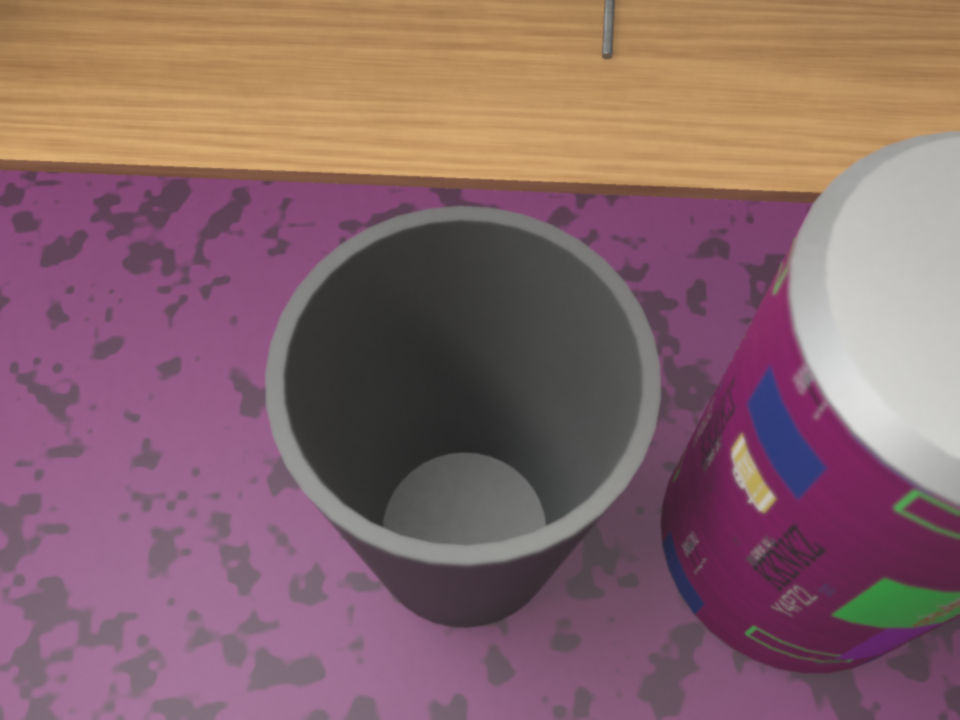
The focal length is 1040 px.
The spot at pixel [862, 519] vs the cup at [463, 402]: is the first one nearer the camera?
Yes
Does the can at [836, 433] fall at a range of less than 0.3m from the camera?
Yes
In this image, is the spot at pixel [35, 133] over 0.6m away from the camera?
No
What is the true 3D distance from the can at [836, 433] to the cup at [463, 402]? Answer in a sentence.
Measured in 3D, the distance from the can at [836, 433] to the cup at [463, 402] is 0.108m.
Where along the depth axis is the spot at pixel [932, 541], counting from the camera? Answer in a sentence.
The camera sees the spot at pixel [932, 541] at a depth of 0.151m.
